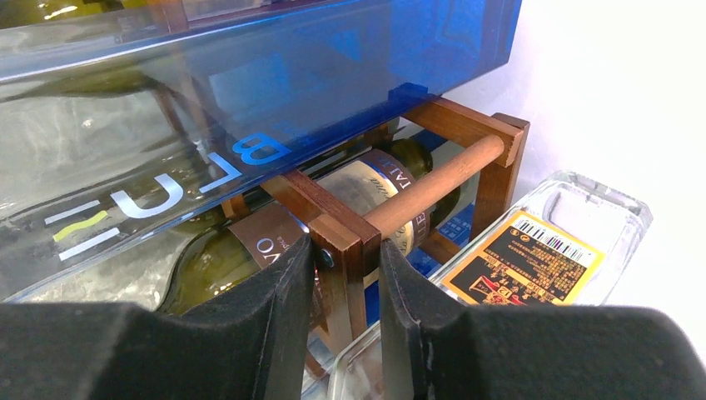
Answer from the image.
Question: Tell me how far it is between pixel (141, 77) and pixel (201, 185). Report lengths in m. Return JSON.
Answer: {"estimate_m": 0.038}

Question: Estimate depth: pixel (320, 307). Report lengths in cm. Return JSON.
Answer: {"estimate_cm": 15.6}

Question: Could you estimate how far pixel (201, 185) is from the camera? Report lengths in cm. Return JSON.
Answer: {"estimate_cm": 12.3}

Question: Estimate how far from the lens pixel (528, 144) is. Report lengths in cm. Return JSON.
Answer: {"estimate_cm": 32.8}

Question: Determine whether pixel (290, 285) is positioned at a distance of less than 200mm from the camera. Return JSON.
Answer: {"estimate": true}

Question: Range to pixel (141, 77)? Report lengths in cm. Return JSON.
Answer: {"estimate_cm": 10.2}

